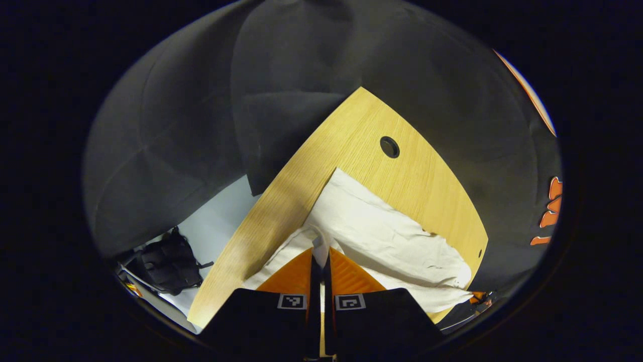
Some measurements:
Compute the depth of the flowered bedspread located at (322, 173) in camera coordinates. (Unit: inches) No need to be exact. Not in the image
How far is the worktop located at (417, 181) from me, looking through this camera? (Unit: inches) No need to be exact. 14
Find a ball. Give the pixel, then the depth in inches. Not in view
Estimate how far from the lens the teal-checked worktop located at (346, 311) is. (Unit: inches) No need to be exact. Not visible
